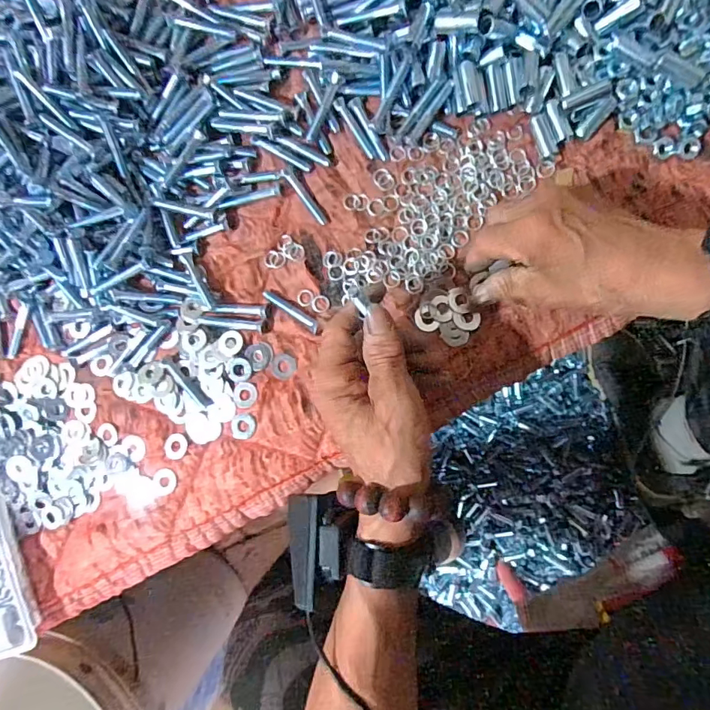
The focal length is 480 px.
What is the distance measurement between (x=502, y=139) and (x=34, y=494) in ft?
1.649

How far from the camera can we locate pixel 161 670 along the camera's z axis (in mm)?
612

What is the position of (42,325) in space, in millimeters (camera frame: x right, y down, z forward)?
(-278, -26, 430)

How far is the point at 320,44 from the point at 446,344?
26.2 cm

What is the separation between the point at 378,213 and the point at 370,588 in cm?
28.0

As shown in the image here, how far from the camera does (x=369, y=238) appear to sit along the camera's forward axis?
1.308 feet

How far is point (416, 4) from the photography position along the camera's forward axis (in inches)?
14.49

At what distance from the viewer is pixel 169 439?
1.377 ft

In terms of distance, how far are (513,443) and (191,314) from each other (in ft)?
1.752

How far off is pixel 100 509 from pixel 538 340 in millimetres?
401

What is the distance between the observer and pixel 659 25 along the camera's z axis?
1.142 ft

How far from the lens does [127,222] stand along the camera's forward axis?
0.403m

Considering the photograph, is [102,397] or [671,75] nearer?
[671,75]

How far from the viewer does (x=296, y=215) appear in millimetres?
409

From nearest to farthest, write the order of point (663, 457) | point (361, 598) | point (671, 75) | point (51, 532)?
point (361, 598) < point (671, 75) < point (51, 532) < point (663, 457)

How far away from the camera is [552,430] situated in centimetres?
72.8

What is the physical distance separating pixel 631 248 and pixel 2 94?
48.3cm

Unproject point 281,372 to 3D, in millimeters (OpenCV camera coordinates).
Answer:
(-62, 15, 408)

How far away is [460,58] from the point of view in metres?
0.375

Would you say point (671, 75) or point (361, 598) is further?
point (671, 75)

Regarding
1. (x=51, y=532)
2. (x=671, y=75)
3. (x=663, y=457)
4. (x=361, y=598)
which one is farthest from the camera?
(x=663, y=457)

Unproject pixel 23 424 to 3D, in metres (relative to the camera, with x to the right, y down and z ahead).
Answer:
(-0.293, 0.061, 0.427)

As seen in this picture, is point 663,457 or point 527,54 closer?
point 527,54
